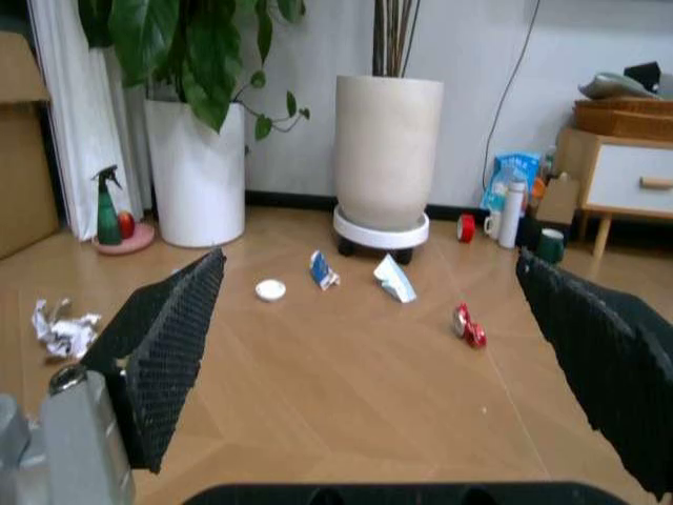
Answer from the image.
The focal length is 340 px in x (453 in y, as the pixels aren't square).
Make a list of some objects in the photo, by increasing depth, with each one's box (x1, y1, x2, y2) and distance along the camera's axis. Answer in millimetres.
crumpled white paper: [32, 298, 101, 359], 798 mm
crushed red can: [453, 303, 487, 348], 915 mm
white lid: [256, 279, 286, 302], 1074 mm
crumpled white paper: [373, 254, 416, 303], 1133 mm
white plant pot: [334, 76, 444, 230], 1155 mm
green spray bottle: [93, 165, 122, 245], 1237 mm
white plant pot: [145, 100, 245, 247], 1258 mm
wooden cabinet: [555, 128, 673, 257], 1352 mm
green mug: [537, 228, 565, 264], 1367 mm
white lid: [509, 180, 526, 193], 1447 mm
white bottle: [498, 180, 526, 248], 1471 mm
red tape roll: [457, 214, 475, 243], 1502 mm

